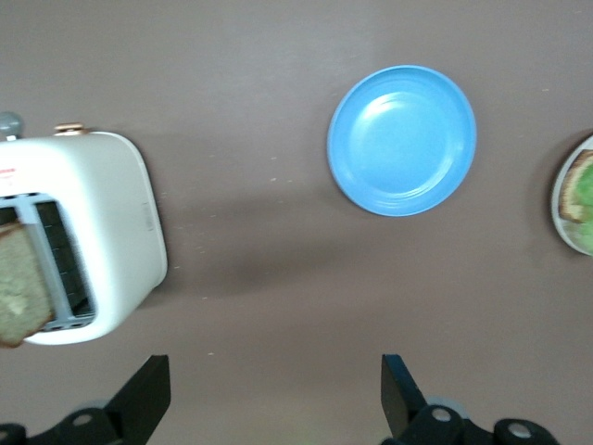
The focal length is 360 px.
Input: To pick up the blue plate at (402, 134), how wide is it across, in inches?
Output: About 7.8 inches.
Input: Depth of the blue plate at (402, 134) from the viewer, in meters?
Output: About 0.491 meters.
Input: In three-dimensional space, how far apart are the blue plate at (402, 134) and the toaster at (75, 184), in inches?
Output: About 15.6 inches.
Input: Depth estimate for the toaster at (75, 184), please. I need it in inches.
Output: About 13.7 inches.
